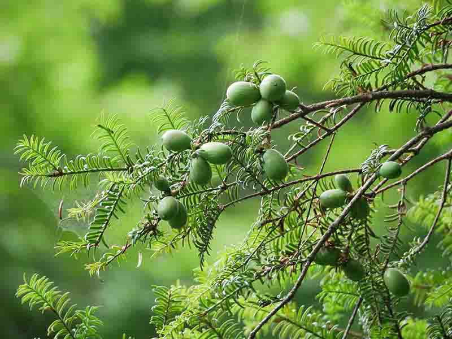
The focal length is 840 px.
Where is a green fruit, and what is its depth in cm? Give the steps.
Location: (243, 94)
Edge pixels: (226, 93), (260, 94)
Size in the image = √((260 − 226)² + (94 − 93)²) = 34 px
Physical size ≈ 2.7 cm
Depth = focal length × physical size / size in the image = 840 × 2.7 / 34 = 66.7 cm
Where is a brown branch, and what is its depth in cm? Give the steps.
Location: (293, 183)
Edge pixels: (223, 205), (360, 168)
Size in the image = √((360 − 223)² + (205 − 168)²) = 142 px
Physical size ≈ 12.2 cm
Depth = focal length × physical size / size in the image = 840 × 12.2 / 142 = 72.2 cm
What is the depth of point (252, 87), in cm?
67.4
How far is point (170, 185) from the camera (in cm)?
69.3
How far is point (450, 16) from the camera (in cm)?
76.9
